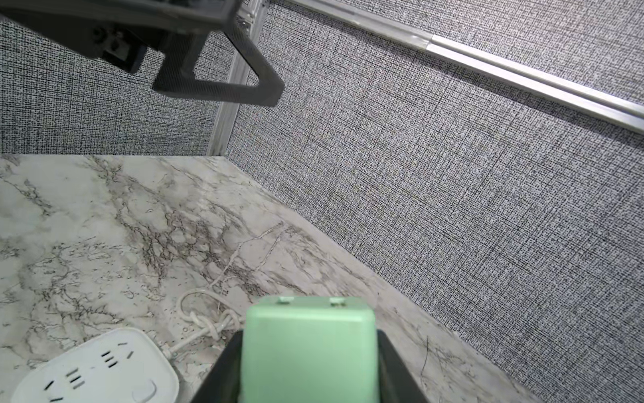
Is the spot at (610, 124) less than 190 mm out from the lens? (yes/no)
No
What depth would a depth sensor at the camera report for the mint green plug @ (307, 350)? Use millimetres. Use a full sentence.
From where the picture was taken, the mint green plug @ (307, 350) is about 72 mm away.
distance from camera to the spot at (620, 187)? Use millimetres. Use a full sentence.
The spot at (620, 187) lies at roughly 441 mm from the camera.
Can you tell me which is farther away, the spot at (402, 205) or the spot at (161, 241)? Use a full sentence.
Between the spot at (402, 205) and the spot at (161, 241), the greater distance from the camera belongs to the spot at (402, 205).
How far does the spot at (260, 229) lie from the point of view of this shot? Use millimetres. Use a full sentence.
By my estimate, the spot at (260, 229) is 603 mm from the camera.
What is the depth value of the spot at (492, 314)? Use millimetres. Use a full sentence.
The spot at (492, 314) sits 546 mm from the camera.
